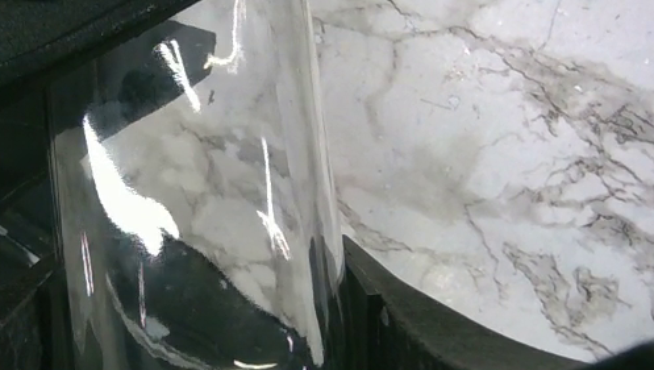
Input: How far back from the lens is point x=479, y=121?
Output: 32.9 centimeters.
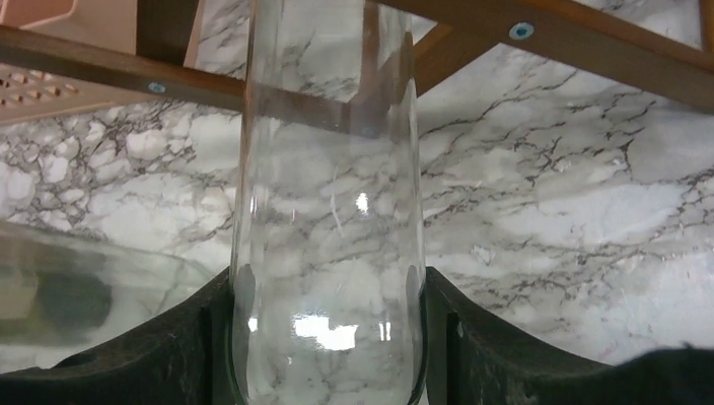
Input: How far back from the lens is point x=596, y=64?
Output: 15.8 centimeters.
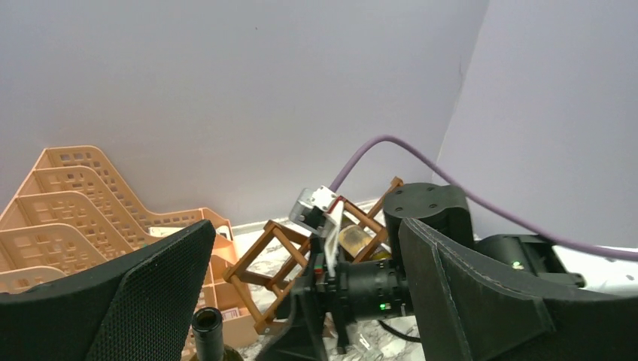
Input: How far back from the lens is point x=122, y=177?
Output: 67.9 centimeters.
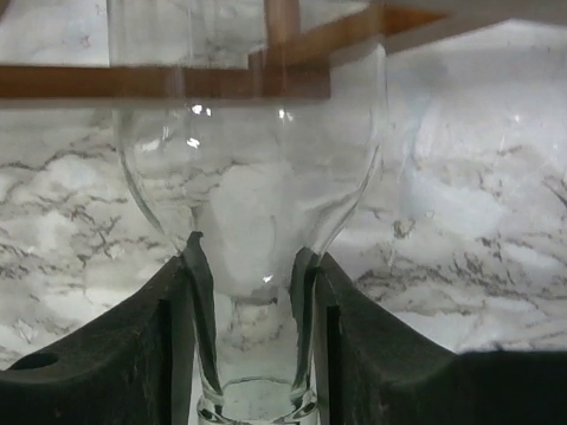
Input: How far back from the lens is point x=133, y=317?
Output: 9.5 centimeters.
